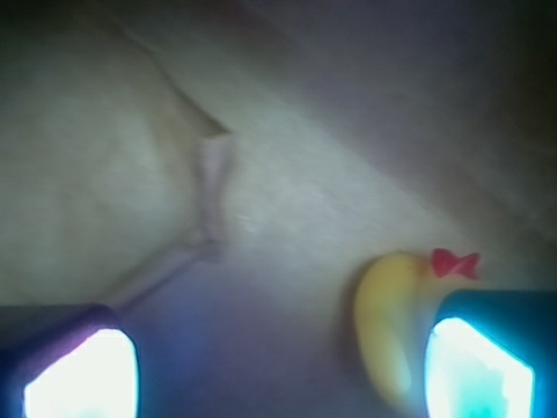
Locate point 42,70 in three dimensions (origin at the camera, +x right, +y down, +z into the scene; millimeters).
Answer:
(-58, -34, 88)

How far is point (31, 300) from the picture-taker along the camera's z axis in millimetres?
84

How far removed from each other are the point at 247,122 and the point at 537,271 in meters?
0.08

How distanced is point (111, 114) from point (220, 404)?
2.87 inches

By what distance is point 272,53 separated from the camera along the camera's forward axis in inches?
3.56

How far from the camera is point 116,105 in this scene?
0.09 m

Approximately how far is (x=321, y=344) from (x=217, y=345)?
0.02 metres

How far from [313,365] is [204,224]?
42 mm

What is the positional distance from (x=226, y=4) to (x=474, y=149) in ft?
0.23

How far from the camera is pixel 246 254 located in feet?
0.30

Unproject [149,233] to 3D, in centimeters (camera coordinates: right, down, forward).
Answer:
(-3.0, 0.6, 8.8)

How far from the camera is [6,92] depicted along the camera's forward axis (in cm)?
8.7

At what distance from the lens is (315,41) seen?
9.3 centimetres

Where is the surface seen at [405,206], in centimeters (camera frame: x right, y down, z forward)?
(3.1, -0.1, 9.4)

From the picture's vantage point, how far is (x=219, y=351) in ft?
0.29

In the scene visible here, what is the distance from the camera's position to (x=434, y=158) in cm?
9.6

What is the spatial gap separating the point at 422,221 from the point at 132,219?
7.0 cm

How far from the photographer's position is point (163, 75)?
9.1 centimetres
